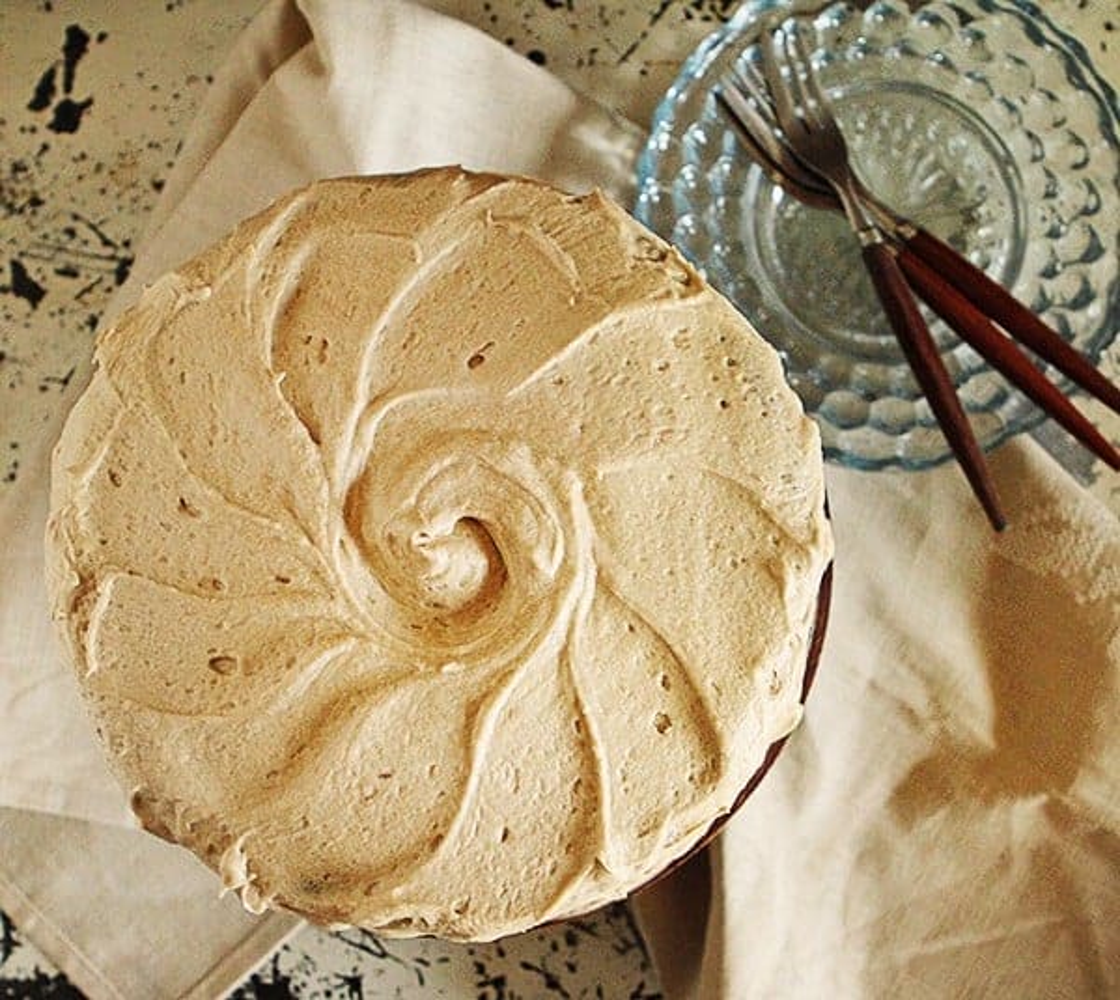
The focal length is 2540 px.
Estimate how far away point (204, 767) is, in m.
0.78
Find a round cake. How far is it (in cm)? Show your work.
Location: (439, 555)
Opposite edges: (53, 577), (826, 527)
Size in pixels = √((826 − 53)² + (577 − 527)²) = 775 px
Physical size ≈ 23.5 cm
Distance from the camera = focal length × physical size / size in pixels = 2540 × 23.5 / 775 = 77.0 cm
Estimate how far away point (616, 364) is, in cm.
76.8
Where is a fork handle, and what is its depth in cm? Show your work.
Location: (930, 372)
Opposite edges: (870, 245), (1001, 528)
Size in pixels = √((1001 − 870)² + (528 − 245)²) = 312 px
Physical size ≈ 10.5 cm
Distance from the camera = focal length × physical size / size in pixels = 2540 × 10.5 / 312 = 85.5 cm
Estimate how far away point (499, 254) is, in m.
0.78
